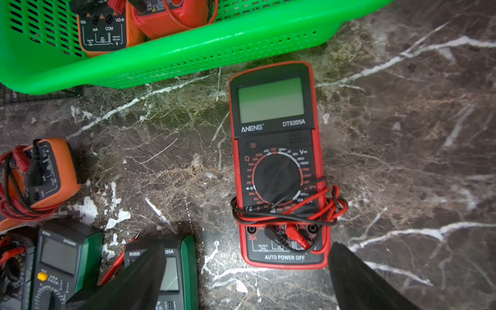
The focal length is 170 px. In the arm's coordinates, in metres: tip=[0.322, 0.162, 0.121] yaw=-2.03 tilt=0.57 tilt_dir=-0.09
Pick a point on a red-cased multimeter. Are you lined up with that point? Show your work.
Red-cased multimeter: pixel (272, 98)
Where the gripper would land: (263, 218)
Offset right in the picture ≈ 0.008 m
Offset up in the picture ≈ 0.108 m
Picture right, in the arm's axes = (cos(yaw), sin(yaw)) = (cos(-2.03), sin(-2.03)) = (-0.443, -0.896)
Picture up, in the arm's axes = (-sin(yaw), cos(yaw)) = (0.896, -0.443)
Move = offset right × picture right + offset up × picture up = 0.008 × (-0.443, -0.896) + 0.108 × (0.896, -0.443) = (0.093, -0.055) m
Goal = tip + move = (0.322, 0.162) + (0.093, -0.055) = (0.415, 0.107) m
Distance to move = √(0.093² + (-0.055)²) = 0.108 m
Lined up (within 0.02 m)? 0.108 ≥ 0.02, so no
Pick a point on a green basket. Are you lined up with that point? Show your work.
Green basket: pixel (257, 29)
Where the gripper would land: (263, 218)
Offset right in the picture ≈ 0.004 m
Offset up in the picture ≈ 0.126 m
Picture right, in the arm's axes = (cos(yaw), sin(yaw)) = (cos(-2.03), sin(-2.03)) = (-0.443, -0.896)
Picture up, in the arm's axes = (-sin(yaw), cos(yaw)) = (0.896, -0.443)
Move = offset right × picture right + offset up × picture up = 0.004 × (-0.443, -0.896) + 0.126 × (0.896, -0.443) = (0.111, -0.059) m
Goal = tip + move = (0.322, 0.162) + (0.111, -0.059) = (0.433, 0.103) m
Distance to move = √(0.111² + (-0.059)²) = 0.126 m
Lined up (within 0.02 m)? 0.126 ≥ 0.02, so no
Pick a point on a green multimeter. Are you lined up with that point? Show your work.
Green multimeter: pixel (69, 241)
Where the gripper would land: (263, 218)
Offset right in the picture ≈ -0.259 m
Offset up in the picture ≈ -0.050 m
Picture right, in the arm's axes = (cos(yaw), sin(yaw)) = (cos(-2.03), sin(-2.03)) = (-0.443, -0.896)
Picture up, in the arm's axes = (-sin(yaw), cos(yaw)) = (0.896, -0.443)
Move = offset right × picture right + offset up × picture up = -0.259 × (-0.443, -0.896) + (-0.050) × (0.896, -0.443) = (0.070, 0.254) m
Goal = tip + move = (0.322, 0.162) + (0.070, 0.254) = (0.392, 0.416) m
Distance to move = √(0.070² + 0.254²) = 0.263 m
Lined up (within 0.02 m)? 0.263 ≥ 0.02, so no
